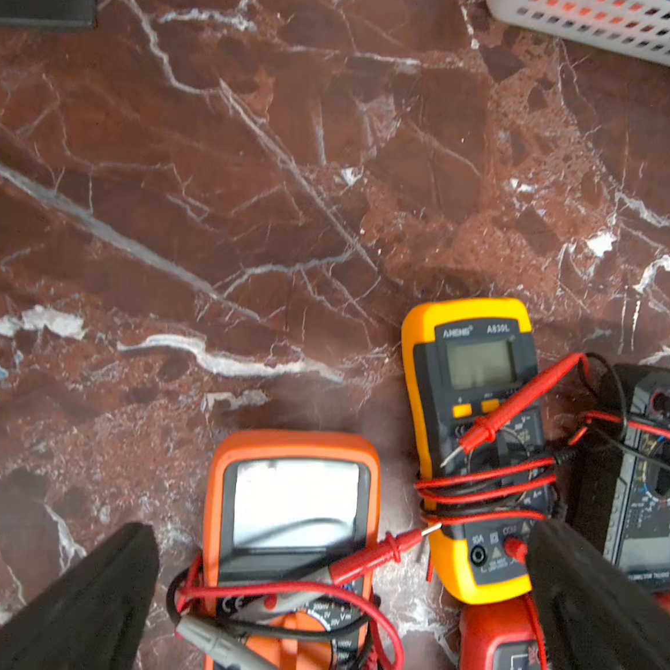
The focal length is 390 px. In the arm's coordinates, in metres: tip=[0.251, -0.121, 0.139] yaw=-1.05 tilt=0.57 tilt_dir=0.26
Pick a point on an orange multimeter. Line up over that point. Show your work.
Orange multimeter: at (295, 486)
Where the gripper would land: (310, 454)
Offset right in the image ~ -0.007 m
Offset up in the image ~ -0.013 m
Image right, in the arm's axes = (cos(yaw), sin(yaw)) = (cos(-1.05), sin(-1.05)) = (0.498, -0.867)
Image up, in the arm's axes = (-sin(yaw), cos(yaw)) = (0.867, 0.498)
Move = offset right * image right + offset up * image up = -0.007 * (0.498, -0.867) + (-0.013) * (0.867, 0.498) = (-0.015, 0.000) m
Target = tip + move = (0.251, -0.121) + (-0.015, 0.000) = (0.236, -0.121) m
Distance to move = sqrt((-0.015)**2 + 0.000**2) = 0.015 m
Lined up already (within 0.02 m)? 0.015 < 0.02, so yes
